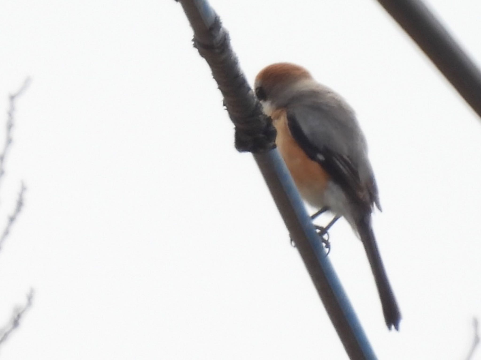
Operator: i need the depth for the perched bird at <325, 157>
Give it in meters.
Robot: approx. 0.643 m
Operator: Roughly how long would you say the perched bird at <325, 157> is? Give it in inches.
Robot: approx. 7.0 in
